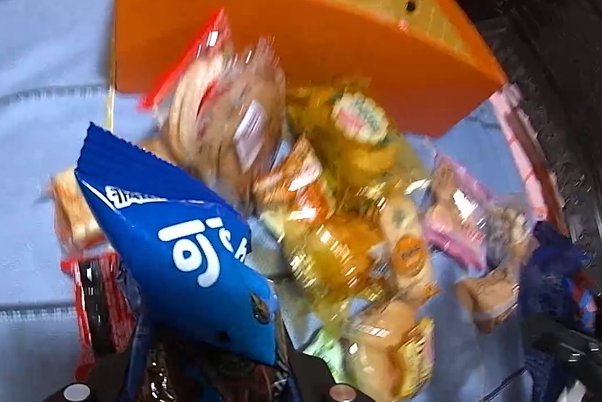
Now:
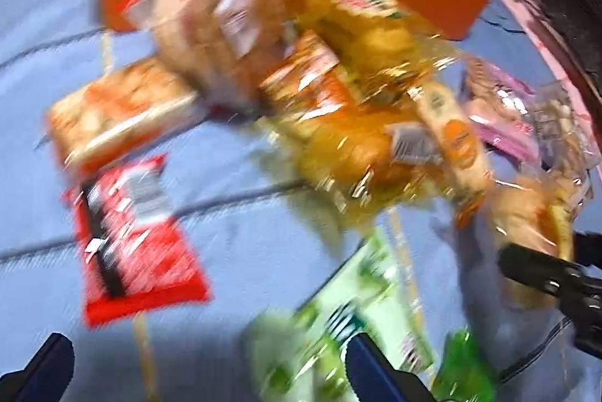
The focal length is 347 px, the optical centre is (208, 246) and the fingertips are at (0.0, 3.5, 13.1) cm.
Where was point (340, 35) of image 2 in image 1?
[329, 145]
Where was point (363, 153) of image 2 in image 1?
[351, 267]
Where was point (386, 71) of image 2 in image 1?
[363, 190]
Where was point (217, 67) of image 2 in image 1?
[219, 172]
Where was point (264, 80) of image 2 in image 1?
[257, 185]
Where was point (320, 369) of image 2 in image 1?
out of view
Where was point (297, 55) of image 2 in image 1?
[288, 164]
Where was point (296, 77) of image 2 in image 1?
[284, 184]
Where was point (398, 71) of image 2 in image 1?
[373, 191]
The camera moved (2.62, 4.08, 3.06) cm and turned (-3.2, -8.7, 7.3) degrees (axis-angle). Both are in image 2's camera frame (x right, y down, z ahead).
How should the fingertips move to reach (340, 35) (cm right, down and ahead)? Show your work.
Match in image 1: (329, 145)
Lens distortion: too large to triangulate
Depth by eye ≈ 18.3 cm
Right of the camera ≈ 8.5 cm
Down from the camera ≈ -13.7 cm
Offset = (right, down, depth) − fingertips = (8.5, -13.7, 18.3) − (0.0, 3.5, 13.1) = (8.5, -17.2, 5.2) cm
Between the fingers? no
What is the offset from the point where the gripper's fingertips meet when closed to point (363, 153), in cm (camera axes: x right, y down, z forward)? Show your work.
Match in image 1: (351, 267)
Lens distortion: too large to triangulate
Depth by eye ≈ 17.1 cm
Right of the camera ≈ 8.5 cm
Down from the camera ≈ -5.1 cm
Offset = (right, down, depth) − fingertips = (8.5, -5.1, 17.1) − (0.0, 3.5, 13.1) = (8.5, -8.6, 4.0) cm
Between the fingers? no
